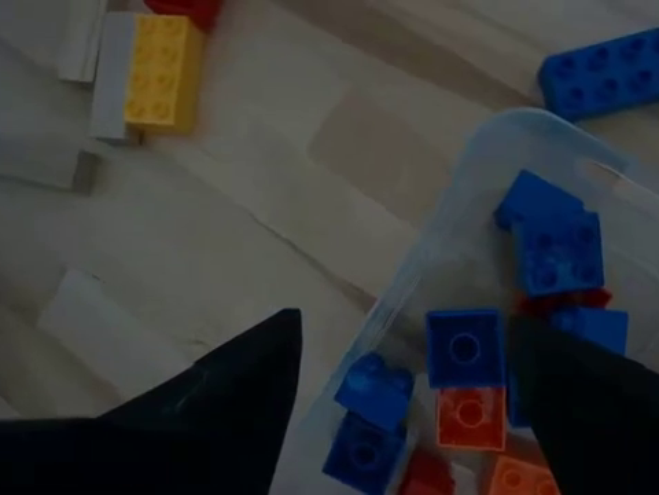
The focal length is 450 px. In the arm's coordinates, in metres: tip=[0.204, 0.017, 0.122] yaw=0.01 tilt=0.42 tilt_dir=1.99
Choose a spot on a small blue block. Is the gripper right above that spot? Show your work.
Small blue block: at (625, 73)
Where the gripper would land: (430, 291)
Gap right in the picture ≈ 0.094 m
Gap up in the picture ≈ 0.109 m
Picture right, in the arm's axes = (cos(yaw), sin(yaw)) = (cos(0.01), sin(0.01)) = (1.000, 0.010)
Picture up, in the arm's axes = (-sin(yaw), cos(yaw)) = (-0.010, 1.000)
Move = gap right * picture right + gap up * picture up = 0.094 * (1.000, 0.010) + 0.109 * (-0.010, 1.000) = (0.093, 0.110) m
Target = tip + move = (0.204, 0.017) + (0.093, 0.110) = (0.297, 0.127) m
Length of the move = sqrt(0.093^2 + 0.110^2) = 0.144 m
Lined up (within 0.02 m)? 0.144 >= 0.02, so no
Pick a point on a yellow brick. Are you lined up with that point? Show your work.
Yellow brick: at (169, 40)
Where the gripper would land: (430, 291)
Gap right in the picture ≈ -0.146 m
Gap up in the picture ≈ 0.141 m
Picture right, in the arm's axes = (cos(yaw), sin(yaw)) = (cos(0.01), sin(0.01)) = (1.000, 0.010)
Picture up, in the arm's axes = (-sin(yaw), cos(yaw)) = (-0.010, 1.000)
Move = gap right * picture right + gap up * picture up = -0.146 * (1.000, 0.010) + 0.141 * (-0.010, 1.000) = (-0.147, 0.140) m
Target = tip + move = (0.204, 0.017) + (-0.147, 0.140) = (0.057, 0.157) m
Length of the move = sqrt((-0.147)^2 + 0.140^2) = 0.203 m
Lined up (within 0.02 m)? 0.203 >= 0.02, so no
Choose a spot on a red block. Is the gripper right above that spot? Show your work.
Red block: at (203, 19)
Where the gripper would land: (430, 291)
Gap right in the picture ≈ -0.131 m
Gap up in the picture ≈ 0.157 m
Picture right, in the arm's axes = (cos(yaw), sin(yaw)) = (cos(0.01), sin(0.01)) = (1.000, 0.010)
Picture up, in the arm's axes = (-sin(yaw), cos(yaw)) = (-0.010, 1.000)
Move = gap right * picture right + gap up * picture up = -0.131 * (1.000, 0.010) + 0.157 * (-0.010, 1.000) = (-0.133, 0.156) m
Target = tip + move = (0.204, 0.017) + (-0.133, 0.156) = (0.071, 0.173) m
Length of the move = sqrt((-0.133)^2 + 0.156^2) = 0.205 m
Lined up (within 0.02 m)? 0.205 >= 0.02, so no
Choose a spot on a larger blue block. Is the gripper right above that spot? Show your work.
Larger blue block: at (374, 393)
Where the gripper would land: (430, 291)
Gap right in the picture ≈ -0.025 m
Gap up in the picture ≈ -0.045 m
Picture right, in the arm's axes = (cos(yaw), sin(yaw)) = (cos(0.01), sin(0.01)) = (1.000, 0.010)
Picture up, in the arm's axes = (-sin(yaw), cos(yaw)) = (-0.010, 1.000)
Move = gap right * picture right + gap up * picture up = -0.025 * (1.000, 0.010) + (-0.045) * (-0.010, 1.000) = (-0.025, -0.045) m
Target = tip + move = (0.204, 0.017) + (-0.025, -0.045) = (0.179, -0.028) m
Length of the move = sqrt((-0.025)^2 + (-0.045)^2) = 0.051 m
Lined up (within 0.02 m)? 0.051 >= 0.02, so no
